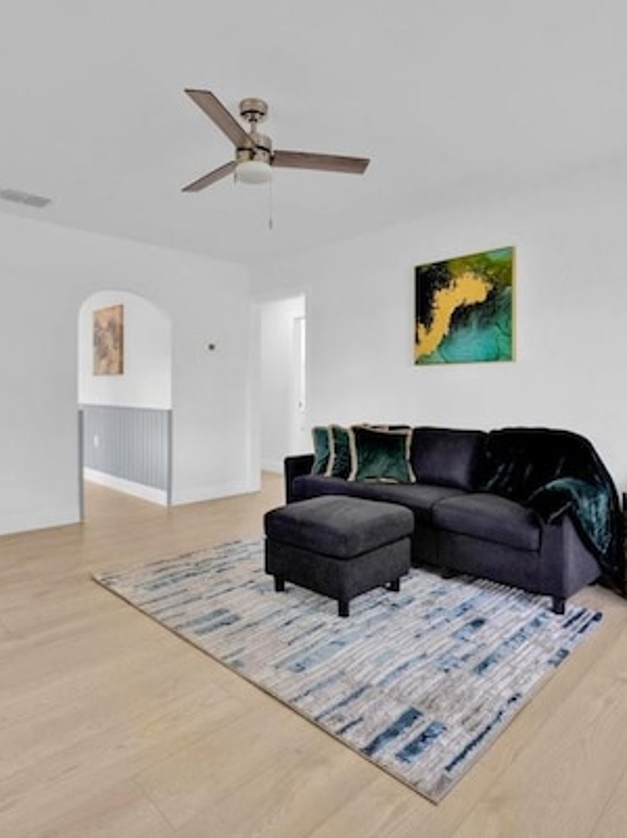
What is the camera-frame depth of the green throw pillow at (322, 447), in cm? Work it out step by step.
Opposite edges: (321, 425), (322, 476)
True span across the view ≈ 40.1 cm
Span in the image = √((322 - 321)² + (476 - 425)²) = 51 px
Focal length ≈ 540 px
Depth = focal length × true span / span in the image = 540 × 40.1 / 51 = 424.6 cm
